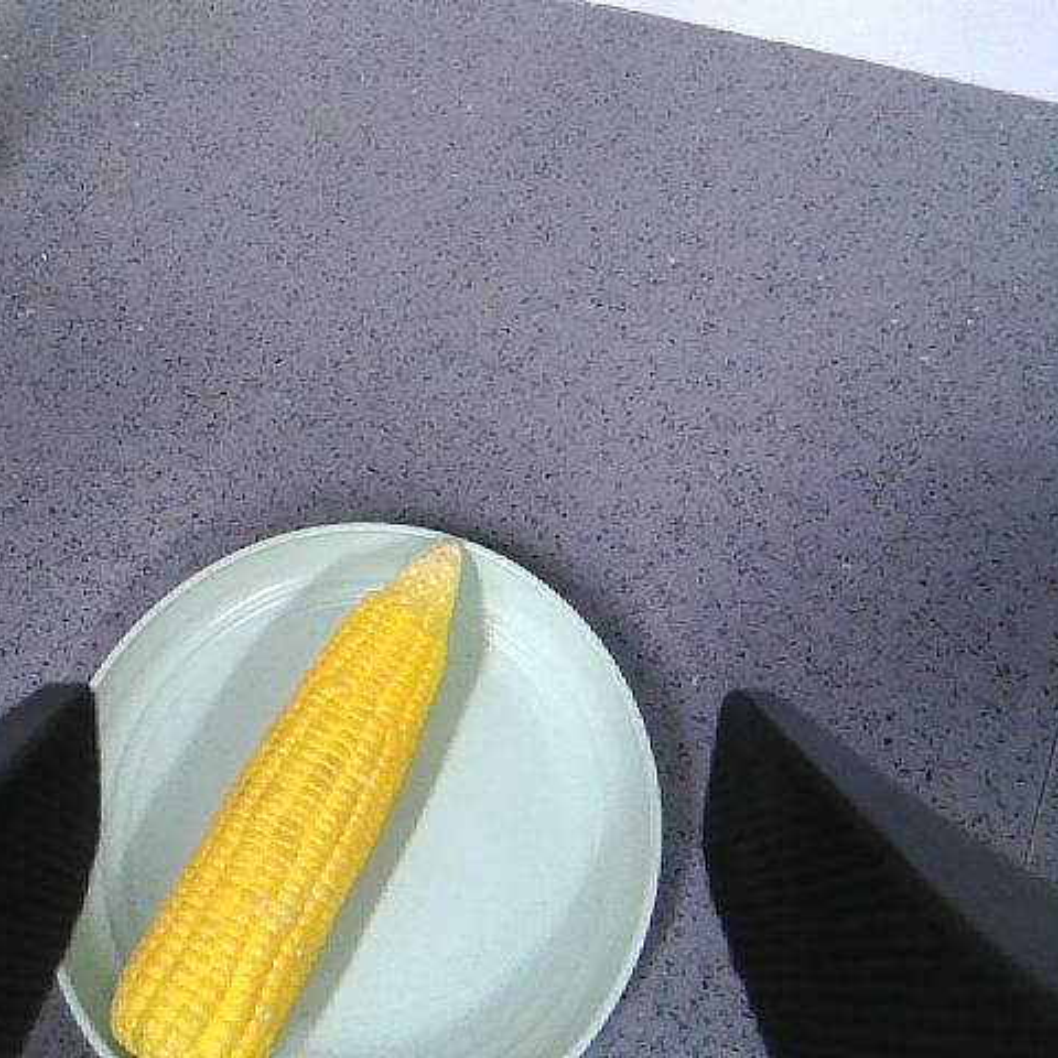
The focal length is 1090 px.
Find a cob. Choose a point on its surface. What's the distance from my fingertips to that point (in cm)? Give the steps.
Where the fingertips would meet: at (412, 766), depth: about 12.0 cm
Cob: at (214, 979), depth: about 30.4 cm
Ahead = object depth - fingertip depth = 30.4 - 12.0 = 18.4 cm
Right of the fingertips: about -5.4 cm
Down from the fingertips: about 10.4 cm
Straight-line distance = sqrt(ahead^2 + right^2 + down^2) = sqrt(18.4^2 + (-5.4)^2 + 10.4^2) = 21.8 cm
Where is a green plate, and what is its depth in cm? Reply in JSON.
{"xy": [492, 920], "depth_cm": 34.6}
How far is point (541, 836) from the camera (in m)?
0.356
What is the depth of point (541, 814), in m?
0.359
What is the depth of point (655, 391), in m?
0.442
